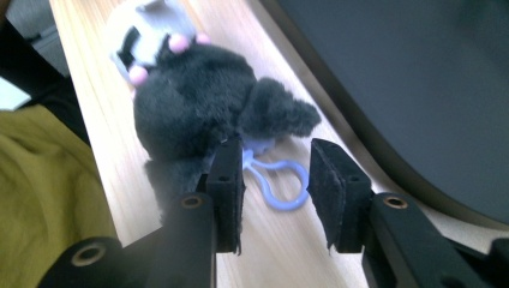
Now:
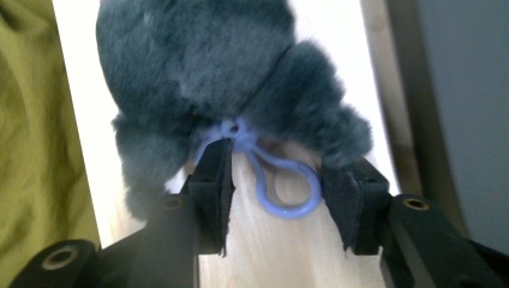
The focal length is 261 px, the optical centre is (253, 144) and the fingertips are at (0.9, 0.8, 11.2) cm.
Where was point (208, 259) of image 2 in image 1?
[224, 258]
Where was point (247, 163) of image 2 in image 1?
[248, 175]
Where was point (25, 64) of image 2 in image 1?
[46, 176]
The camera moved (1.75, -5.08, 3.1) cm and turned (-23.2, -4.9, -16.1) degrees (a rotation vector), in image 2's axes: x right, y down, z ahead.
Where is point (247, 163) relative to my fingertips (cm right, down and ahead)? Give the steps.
Same point in image 1: (248, 175)
Lens distortion: small
With the camera's turn undone = (248, 175) rotated by (23.2, 4.9, 16.1) degrees = (277, 69)
Parallax in y = 69 - 163 = -94 px
Pixels from centre = 69 - 144 = -75 px
Depth = (focal length * move down - pixels from centre * move ahead) / parallax = (261 * (-5.08) - (-75) * 3.1) / (-94) = (-1325.88 - (-232.5)) / (-94) = -1093.38 / (-94) = 11.6 cm
Right of the camera = (x - centre x) * depth / focal length = (247 - 253) * 11.6 / 261 = -0.3 cm
Down from the camera = (y - centre y) * depth / focal length = (163 - 144) * 11.6 / 261 = 0.8 cm
From the fingertips = (right, down, depth) - fingertips = (-0.3, 0.8, 11.6) - (0.9, 0.8, 11.2) = (-1.2, 0.0, 0.4) cm
Would the fingertips close on that exact spot? yes
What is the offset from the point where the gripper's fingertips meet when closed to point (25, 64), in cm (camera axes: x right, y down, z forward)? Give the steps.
Same point in image 1: (46, 176)
Lens distortion: small
With the camera's turn undone = (46, 176) rotated by (23.2, 4.9, 16.1) degrees = (80, 13)
Parallax in x = 80 - 25 = 55 px
Pixels from centre = 80 - 253 = -173 px
Depth = (focal length * move right - pixels from centre * move ahead) / parallax = (261 * 1.75 - (-173) * 3.1) / 55 = (456.75 - (-536.3)) / 55 = 993.05 / 55 = 18.1 cm
Right of the camera = (x - centre x) * depth / focal length = (25 - 253) * 18.1 / 261 = -15.8 cm
Down from the camera = (y - centre y) * depth / focal length = (64 - 144) * 18.1 / 261 = -5.5 cm
From the fingertips = (right, down, depth) - fingertips = (-15.8, -5.5, 18.1) - (0.9, 0.8, 11.2) = (-16.7, -6.3, 6.9) cm
Would the fingertips close on that exact spot? no
